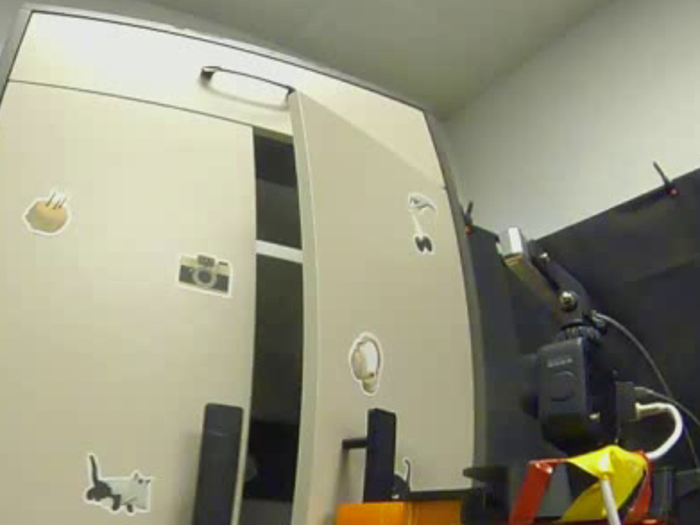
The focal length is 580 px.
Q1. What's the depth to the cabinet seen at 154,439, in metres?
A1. 0.389 m

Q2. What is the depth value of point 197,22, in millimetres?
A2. 2301 mm

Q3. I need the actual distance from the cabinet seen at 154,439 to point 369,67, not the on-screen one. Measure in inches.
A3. 105.8 in

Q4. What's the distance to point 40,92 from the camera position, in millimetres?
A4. 492 mm

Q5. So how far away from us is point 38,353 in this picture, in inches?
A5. 14.4 in

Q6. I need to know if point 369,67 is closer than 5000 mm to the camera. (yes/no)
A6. yes

